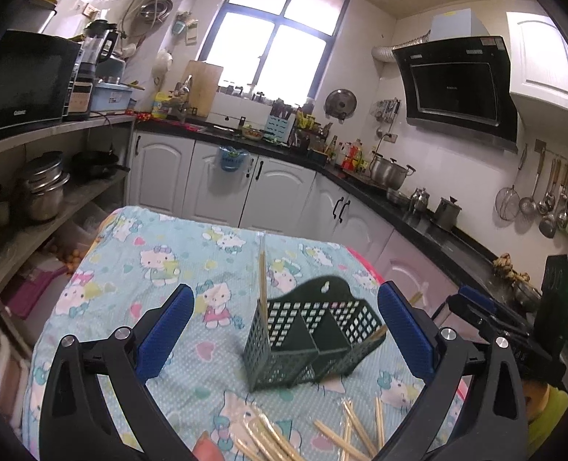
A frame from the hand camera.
Prompt: How far from the camera would you say the spot at (347, 215) is (inches)?
Response: 44

Prompt: Looking at this photo, would you say the spot at (130, 96) is nearer to the camera than the spot at (288, 241)?
Response: No

Prompt: How far from the camera would you say the spot at (155, 218) is (inches)?
Response: 21

Prompt: How far back from the lens is the spot at (299, 299) (inches)?
Response: 11

Prompt: Give me the range from the camera to the spot at (112, 252). Report lengths in inches.
Response: 15

